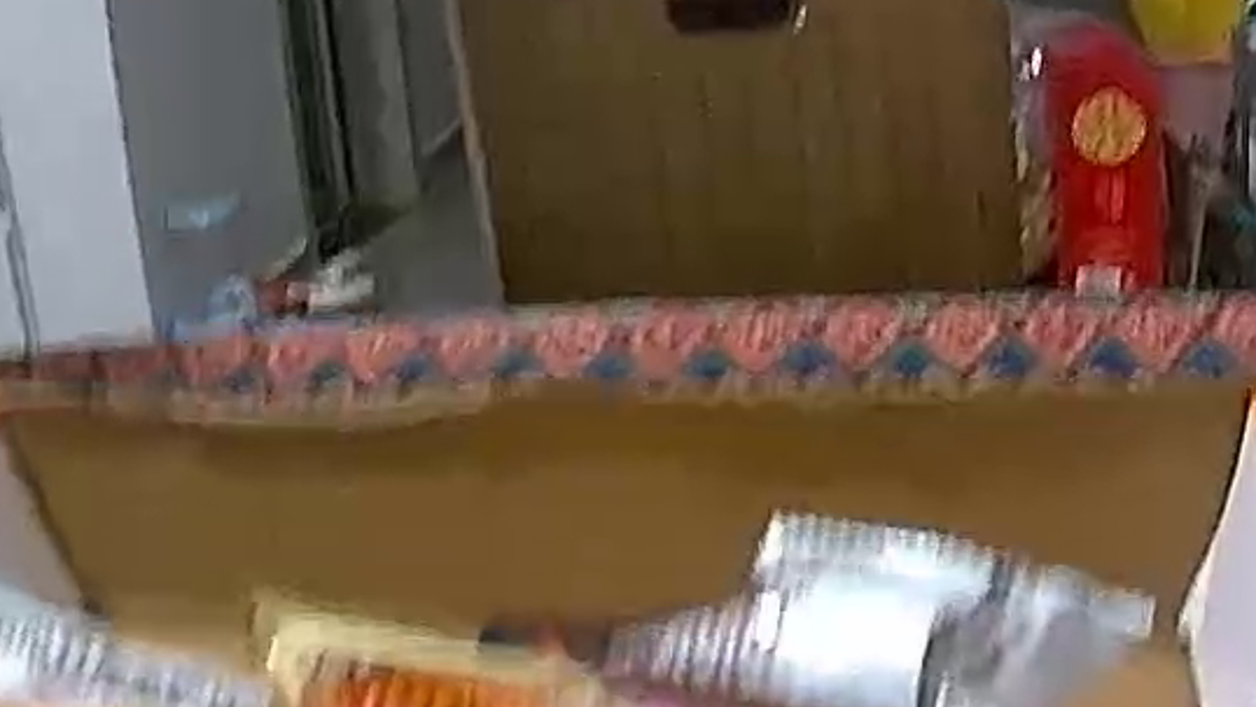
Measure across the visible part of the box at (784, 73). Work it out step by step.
Actual size ≈ 36.9 cm
Edges: (463, 91), (1009, 61)
Size in the image = sqrt((1009 - 463)^2 + (91 - 61)^2) = 547 px
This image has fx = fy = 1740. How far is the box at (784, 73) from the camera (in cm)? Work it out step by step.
Distance from the camera = focal length * actual size / size in the image = 1740 * 36.9 / 547 = 117.4 cm
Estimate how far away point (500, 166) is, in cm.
113.2
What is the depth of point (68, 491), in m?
0.440
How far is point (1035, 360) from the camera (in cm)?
58.4
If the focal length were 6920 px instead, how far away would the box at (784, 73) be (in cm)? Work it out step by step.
Distance from the camera = focal length * actual size / size in the image = 6920 * 36.9 / 547 = 466.8 cm
